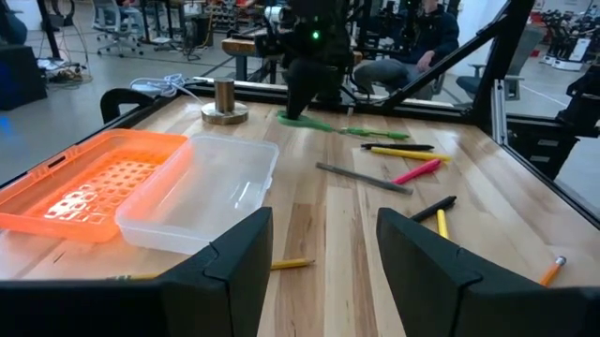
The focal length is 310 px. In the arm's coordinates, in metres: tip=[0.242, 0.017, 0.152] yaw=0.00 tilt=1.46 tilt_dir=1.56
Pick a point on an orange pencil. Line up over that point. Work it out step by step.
Orange pencil: pixel (550, 274)
Where the gripper would land: below the image
Offset right in the image ≈ 0.260 m
Offset up in the image ≈ 0.145 m
Image right, in the arm's axes = (cos(yaw), sin(yaw)) = (cos(0.00), sin(0.00)) = (1.000, 0.000)
Image up, in the arm's axes = (-sin(yaw), cos(yaw)) = (0.000, 1.000)
Move = offset right * image right + offset up * image up = 0.260 * (1.000, 0.000) + 0.145 * (0.000, 1.000) = (0.260, 0.145) m
Target = tip + move = (0.242, 0.017) + (0.260, 0.145) = (0.502, 0.162) m
Distance to move = sqrt(0.260^2 + 0.145^2) = 0.298 m
Lined up to begin with (within 0.02 m)? 0.298 >= 0.02, so no
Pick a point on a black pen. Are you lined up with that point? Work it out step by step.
Black pen: pixel (444, 204)
Where the gripper would land: below the image
Offset right in the image ≈ 0.191 m
Offset up in the image ≈ 0.257 m
Image right, in the arm's axes = (cos(yaw), sin(yaw)) = (cos(0.00), sin(0.00)) = (1.000, 0.000)
Image up, in the arm's axes = (-sin(yaw), cos(yaw)) = (0.000, 1.000)
Move = offset right * image right + offset up * image up = 0.191 * (1.000, 0.000) + 0.257 * (0.000, 1.000) = (0.191, 0.257) m
Target = tip + move = (0.242, 0.017) + (0.191, 0.257) = (0.433, 0.274) m
Distance to move = sqrt(0.191^2 + 0.257^2) = 0.320 m
Lined up (within 0.02 m)? 0.320 >= 0.02, so no
